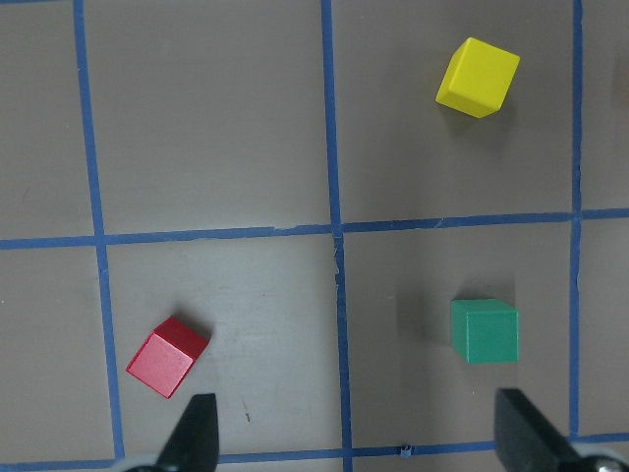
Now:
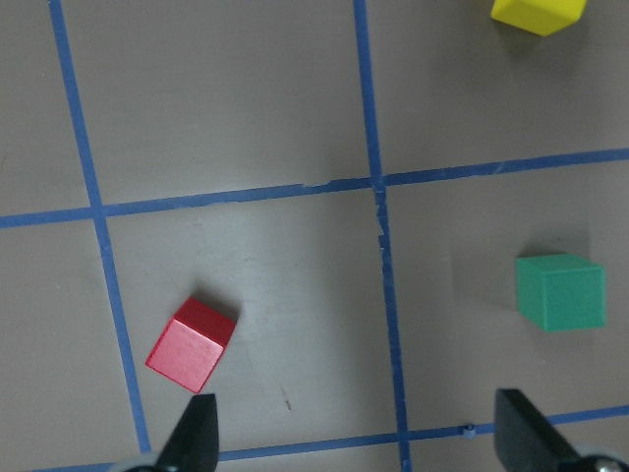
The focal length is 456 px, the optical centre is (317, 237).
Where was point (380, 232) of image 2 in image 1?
[337, 271]
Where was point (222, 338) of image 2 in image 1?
[194, 353]
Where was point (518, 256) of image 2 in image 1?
[454, 298]
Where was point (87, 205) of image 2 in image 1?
[92, 234]
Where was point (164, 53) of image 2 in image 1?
[167, 115]
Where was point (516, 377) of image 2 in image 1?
[447, 403]
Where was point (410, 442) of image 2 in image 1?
[353, 459]
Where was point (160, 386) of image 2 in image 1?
[139, 395]
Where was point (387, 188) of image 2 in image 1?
[344, 234]
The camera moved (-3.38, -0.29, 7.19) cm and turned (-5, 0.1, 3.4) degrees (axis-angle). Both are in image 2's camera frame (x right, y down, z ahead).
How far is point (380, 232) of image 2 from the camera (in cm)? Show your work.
Match in image 1: (337, 271)
Lens distortion: small
With the camera's turn undone = (337, 271) rotated by (5, -0.1, -3.4) degrees = (337, 230)
Disparity in x = 337 − 380 = -43 px
Pixels from centre = 337 − 317 = 20 px
Depth = (focal length × move right − pixels from centre × move ahead) / disparity = (456 × (-3.38) − 20 × 7.19) / (-43) = (-1541.28 − 143.8) / (-43) = -1685.08 / (-43) = 39.2 cm
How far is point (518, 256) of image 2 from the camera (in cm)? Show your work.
Match in image 1: (454, 298)
Lens distortion: small
With the camera's turn undone = (454, 298) rotated by (5, -0.1, -3.4) degrees = (454, 250)
Disparity in x = 454 − 518 = -64 px
Pixels from centre = 454 − 317 = 137 px
Depth = (focal length × move right − pixels from centre × move ahead) / disparity = (456 × (-3.38) − 137 × 7.19) / (-64) = (-1541.28 − 985.03) / (-64) = -2526.31 / (-64) = 39.5 cm
